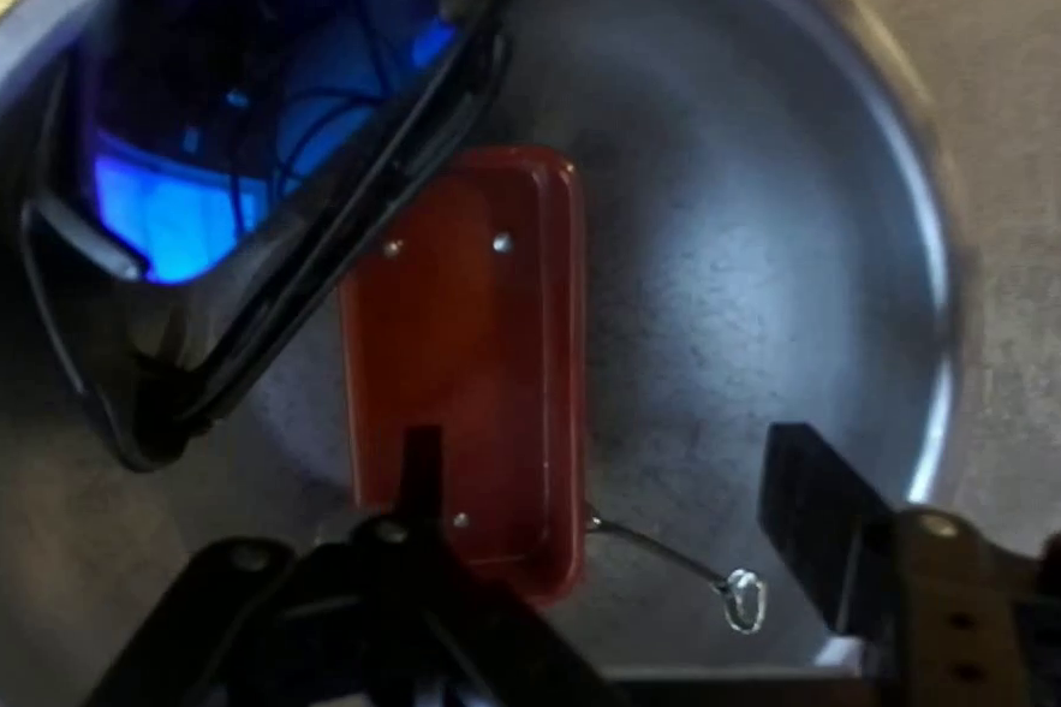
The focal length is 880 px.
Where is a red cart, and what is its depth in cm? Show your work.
Location: (456, 358)
Endpoints: (346, 377), (583, 375)
Size in pixels = √((583 − 346)² + (377 − 375)²) = 237 px
Actual size ≈ 5.4 cm
Distance from the camera = focal length × actual size ÷ size in pixels = 880 × 5.4 ÷ 237 = 20.1 cm
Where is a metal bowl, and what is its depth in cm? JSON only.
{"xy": [726, 239], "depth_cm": 20.3}
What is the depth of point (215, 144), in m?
0.129
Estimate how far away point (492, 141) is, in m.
0.194
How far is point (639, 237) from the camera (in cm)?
21.0
